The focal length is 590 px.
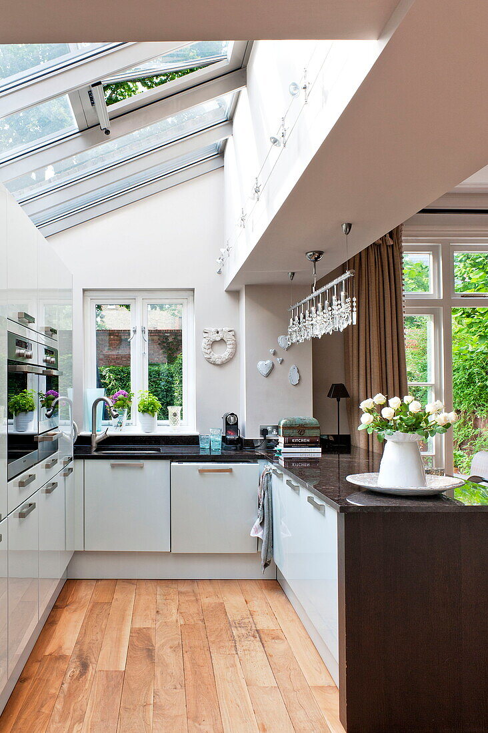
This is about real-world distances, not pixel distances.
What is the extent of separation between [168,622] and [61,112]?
8.97 feet

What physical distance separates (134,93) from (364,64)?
6.38 feet

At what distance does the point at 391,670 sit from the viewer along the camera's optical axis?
7.02 feet

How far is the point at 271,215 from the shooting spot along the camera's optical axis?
110 inches

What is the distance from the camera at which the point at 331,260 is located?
12.1ft

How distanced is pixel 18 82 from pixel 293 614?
119 inches

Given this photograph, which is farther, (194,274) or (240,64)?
(194,274)

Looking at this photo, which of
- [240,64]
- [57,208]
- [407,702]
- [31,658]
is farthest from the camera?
[57,208]

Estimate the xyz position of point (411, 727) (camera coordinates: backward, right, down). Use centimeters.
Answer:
(-213, 60, 129)

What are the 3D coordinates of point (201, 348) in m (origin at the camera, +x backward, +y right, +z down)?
(-4.76, -0.34, -0.14)

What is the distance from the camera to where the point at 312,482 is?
277cm

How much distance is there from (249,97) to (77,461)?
252cm

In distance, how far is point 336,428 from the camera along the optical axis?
4762 mm

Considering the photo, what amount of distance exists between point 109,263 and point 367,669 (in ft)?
11.8

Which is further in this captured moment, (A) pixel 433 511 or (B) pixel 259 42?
(B) pixel 259 42

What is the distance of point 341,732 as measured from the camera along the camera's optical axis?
2.16 m

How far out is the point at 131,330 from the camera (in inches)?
190

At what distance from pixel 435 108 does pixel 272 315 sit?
9.23 ft

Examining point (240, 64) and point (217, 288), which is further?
point (217, 288)

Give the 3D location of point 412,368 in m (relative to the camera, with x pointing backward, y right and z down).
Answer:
(-5.09, 1.44, 0.02)

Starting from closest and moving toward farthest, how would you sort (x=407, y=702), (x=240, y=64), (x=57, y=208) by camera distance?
(x=407, y=702) < (x=240, y=64) < (x=57, y=208)

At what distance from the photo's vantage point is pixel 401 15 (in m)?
1.33

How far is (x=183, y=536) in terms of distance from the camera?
12.9ft
